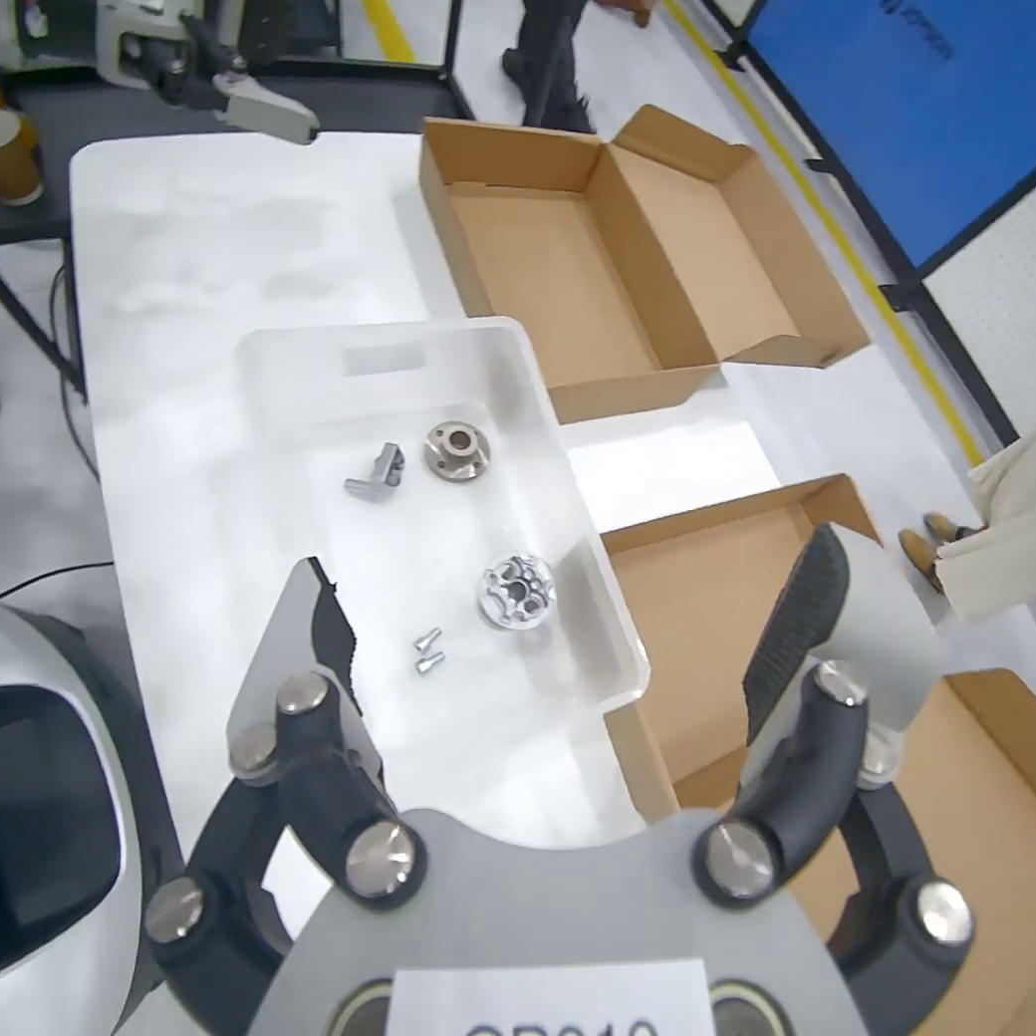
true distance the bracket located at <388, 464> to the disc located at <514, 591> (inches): 6
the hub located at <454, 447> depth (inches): 16
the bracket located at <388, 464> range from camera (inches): 15
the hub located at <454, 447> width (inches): 2
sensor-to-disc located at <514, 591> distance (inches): 16
